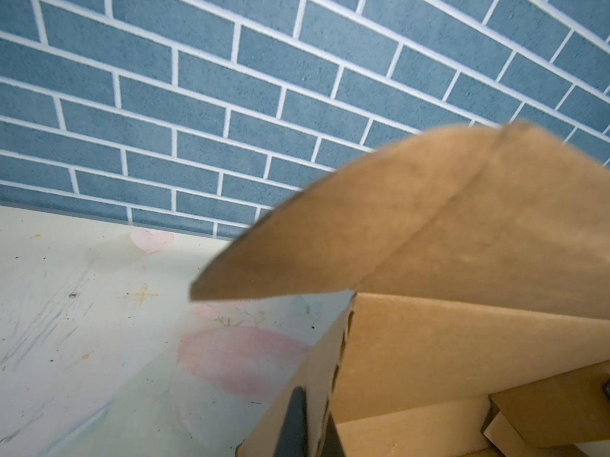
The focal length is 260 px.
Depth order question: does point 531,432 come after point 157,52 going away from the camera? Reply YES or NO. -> NO
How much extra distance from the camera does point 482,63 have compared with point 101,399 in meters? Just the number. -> 0.161
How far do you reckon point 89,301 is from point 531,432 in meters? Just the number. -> 0.459
